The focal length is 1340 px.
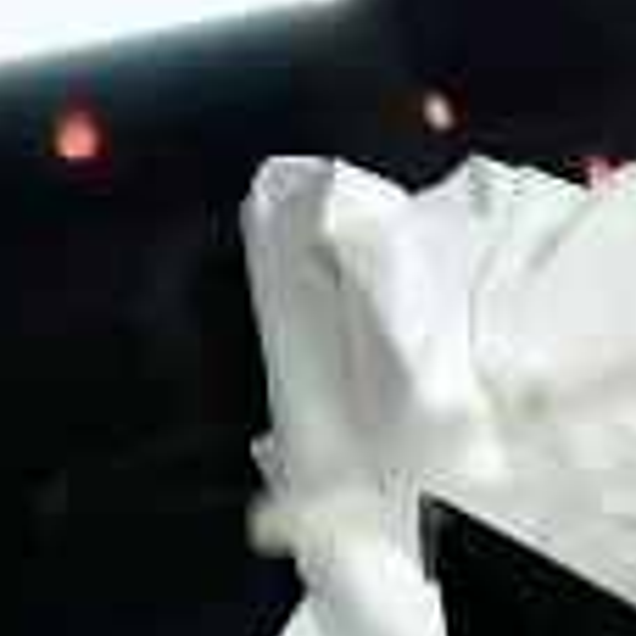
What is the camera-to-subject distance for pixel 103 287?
0.412 meters

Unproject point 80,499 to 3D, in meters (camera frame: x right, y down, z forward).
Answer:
(-0.072, 0.055, 0.401)

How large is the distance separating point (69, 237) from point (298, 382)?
3.28 inches

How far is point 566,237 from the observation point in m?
0.460

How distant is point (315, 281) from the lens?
0.407 metres

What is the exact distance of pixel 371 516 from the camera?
42.5 cm

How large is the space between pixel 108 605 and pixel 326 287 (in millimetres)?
116

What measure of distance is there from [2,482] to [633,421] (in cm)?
21.4

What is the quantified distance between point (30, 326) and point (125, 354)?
0.101ft

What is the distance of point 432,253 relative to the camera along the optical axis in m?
0.426

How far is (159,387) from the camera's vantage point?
415 millimetres

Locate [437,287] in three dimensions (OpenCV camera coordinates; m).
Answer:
(0.036, -0.009, 0.420)

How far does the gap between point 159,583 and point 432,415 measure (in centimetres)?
9.7

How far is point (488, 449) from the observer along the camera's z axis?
436 millimetres

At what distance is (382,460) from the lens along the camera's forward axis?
41.6 centimetres

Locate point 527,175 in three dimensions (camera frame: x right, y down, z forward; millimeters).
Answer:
(69, -47, 459)

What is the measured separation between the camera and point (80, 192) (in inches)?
16.26

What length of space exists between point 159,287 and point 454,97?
0.409 ft
